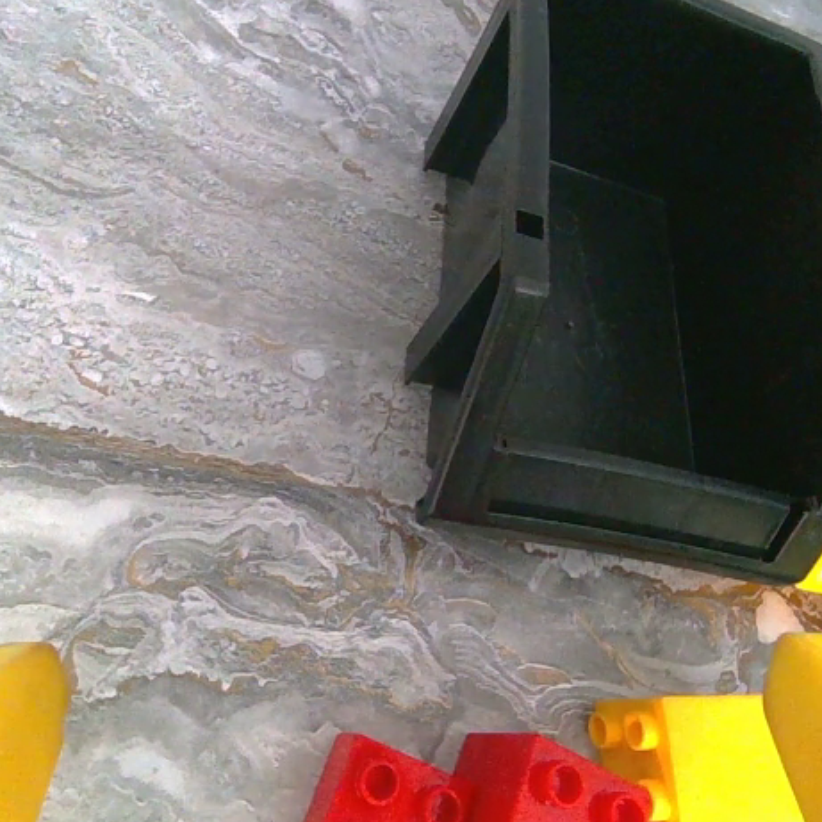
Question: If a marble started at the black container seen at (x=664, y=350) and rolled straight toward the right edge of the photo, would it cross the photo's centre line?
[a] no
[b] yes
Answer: a

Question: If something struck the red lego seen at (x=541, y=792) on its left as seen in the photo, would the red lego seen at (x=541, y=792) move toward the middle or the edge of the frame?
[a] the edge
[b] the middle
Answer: a

